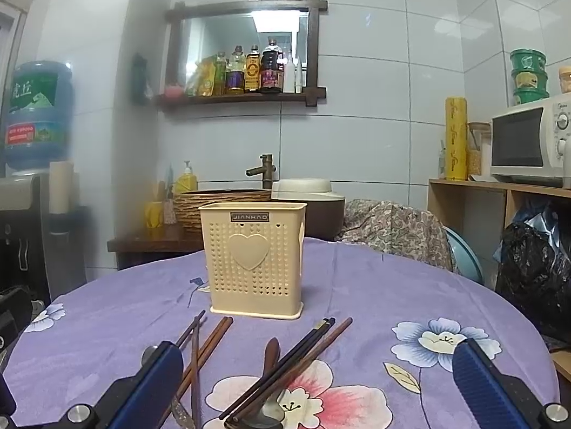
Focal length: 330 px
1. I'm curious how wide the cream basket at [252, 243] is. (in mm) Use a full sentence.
The width across the cream basket at [252, 243] works out to 135 millimetres.
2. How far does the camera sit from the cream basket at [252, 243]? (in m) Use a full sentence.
The cream basket at [252, 243] sits 0.433 metres from the camera.
